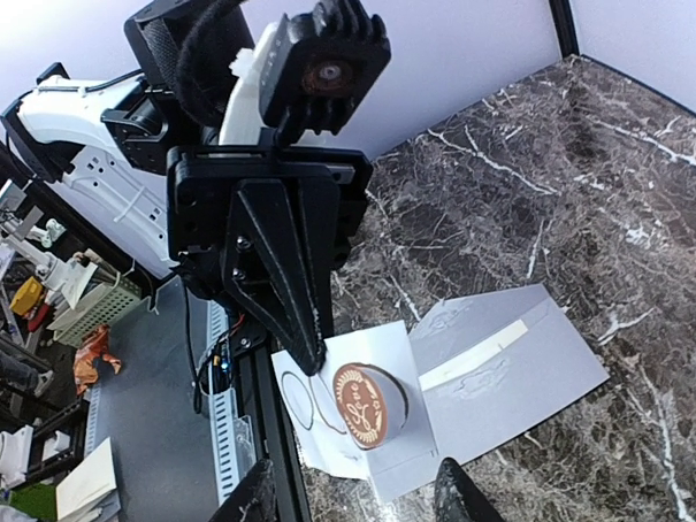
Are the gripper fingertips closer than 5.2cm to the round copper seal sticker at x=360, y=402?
Yes

